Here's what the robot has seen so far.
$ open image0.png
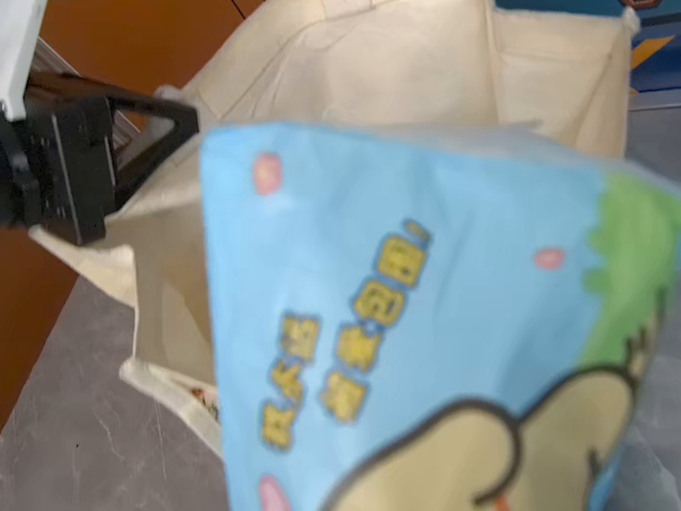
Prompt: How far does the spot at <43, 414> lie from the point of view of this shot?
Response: 68.2 centimeters

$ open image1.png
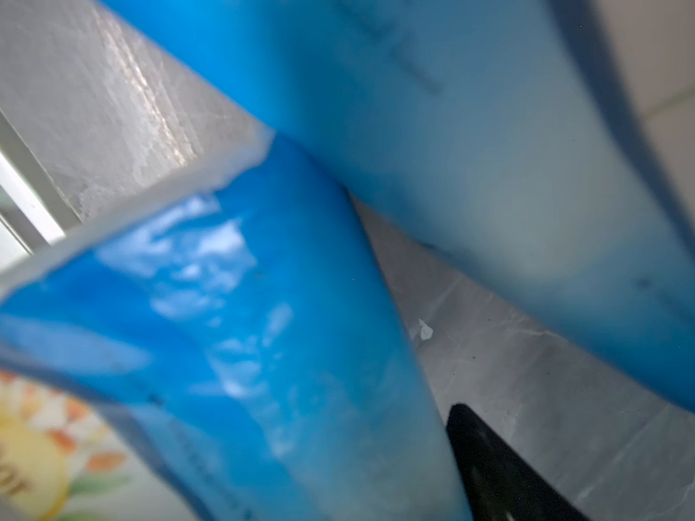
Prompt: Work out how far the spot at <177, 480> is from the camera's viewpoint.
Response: 4.4 centimeters

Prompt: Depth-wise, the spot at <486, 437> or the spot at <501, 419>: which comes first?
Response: the spot at <486, 437>

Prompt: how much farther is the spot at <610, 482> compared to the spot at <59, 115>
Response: 15.2 centimeters

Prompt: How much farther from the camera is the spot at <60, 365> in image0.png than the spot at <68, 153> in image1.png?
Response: 60.9 centimeters

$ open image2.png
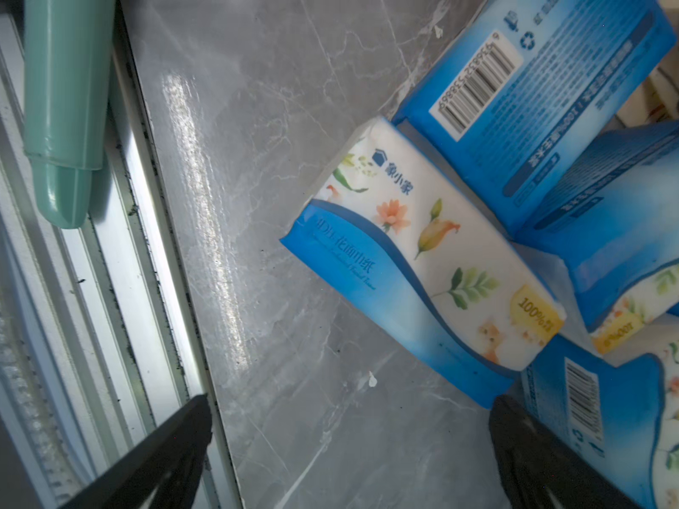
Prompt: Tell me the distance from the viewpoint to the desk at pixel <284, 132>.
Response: 19.3 centimeters

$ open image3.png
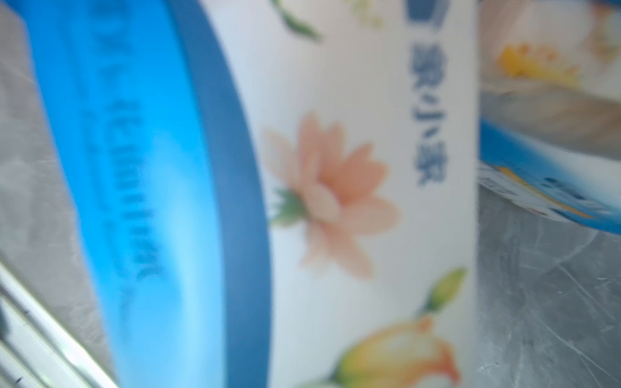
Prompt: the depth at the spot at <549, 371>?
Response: 19.4 centimeters

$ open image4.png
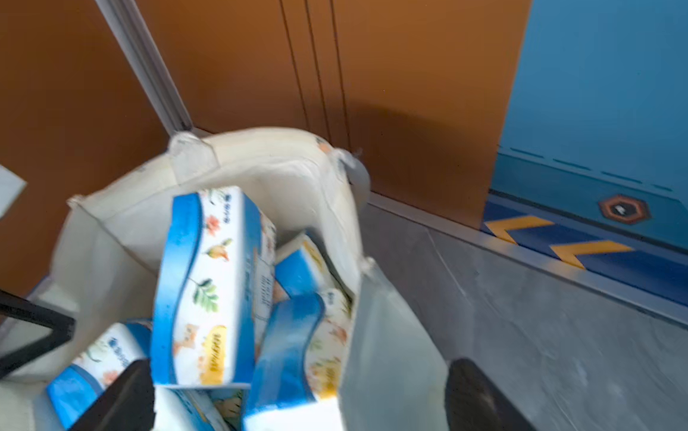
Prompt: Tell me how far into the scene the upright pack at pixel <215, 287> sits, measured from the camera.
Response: 28.7 centimeters

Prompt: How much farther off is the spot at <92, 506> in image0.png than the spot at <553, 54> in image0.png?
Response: 32.3 centimeters

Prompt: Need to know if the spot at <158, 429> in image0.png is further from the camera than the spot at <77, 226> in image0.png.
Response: yes

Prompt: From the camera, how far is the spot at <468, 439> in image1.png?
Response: 8.5 centimeters

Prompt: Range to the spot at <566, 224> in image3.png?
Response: 18.2 centimeters

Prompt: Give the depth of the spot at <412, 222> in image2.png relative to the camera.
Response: 12.0 centimeters

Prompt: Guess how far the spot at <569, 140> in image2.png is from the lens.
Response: 13.8 centimeters

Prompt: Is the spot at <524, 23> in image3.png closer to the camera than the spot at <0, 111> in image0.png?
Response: yes

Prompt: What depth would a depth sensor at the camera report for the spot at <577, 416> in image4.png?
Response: 48.1 centimeters

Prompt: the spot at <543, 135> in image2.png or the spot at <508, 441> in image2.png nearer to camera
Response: the spot at <508, 441> in image2.png

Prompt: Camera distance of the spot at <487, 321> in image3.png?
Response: 18.9 centimeters

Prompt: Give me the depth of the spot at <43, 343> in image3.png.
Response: 19.0 centimeters

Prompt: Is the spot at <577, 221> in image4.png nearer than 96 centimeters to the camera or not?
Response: yes

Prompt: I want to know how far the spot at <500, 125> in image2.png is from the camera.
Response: 13.2 centimeters

